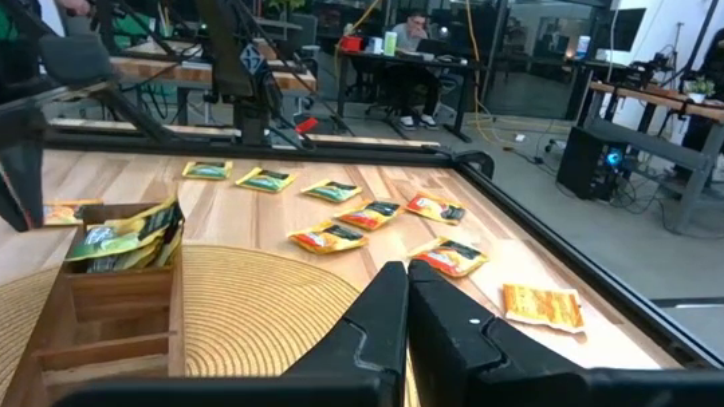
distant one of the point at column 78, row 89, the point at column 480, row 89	the point at column 480, row 89
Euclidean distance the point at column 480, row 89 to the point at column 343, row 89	1.43 m
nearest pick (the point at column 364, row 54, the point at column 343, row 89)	the point at column 364, row 54
